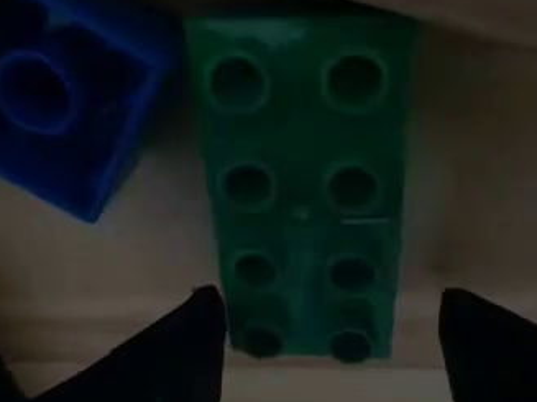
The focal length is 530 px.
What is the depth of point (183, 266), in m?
0.121
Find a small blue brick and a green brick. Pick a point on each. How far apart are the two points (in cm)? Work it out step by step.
Small blue brick: at (48, 63), depth ~ 7.7 cm
Green brick: at (299, 77), depth ~ 7.7 cm
Gap across the image ~ 3.7 cm
Depth gap = 7.7 - 7.7 = 0.0 cm
Distance = sqrt(gap across the image**2 + depth gap**2) = sqrt(3.7**2 + 0.0**2) = 3.7 cm
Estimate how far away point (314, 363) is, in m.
0.132
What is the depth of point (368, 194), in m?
0.086
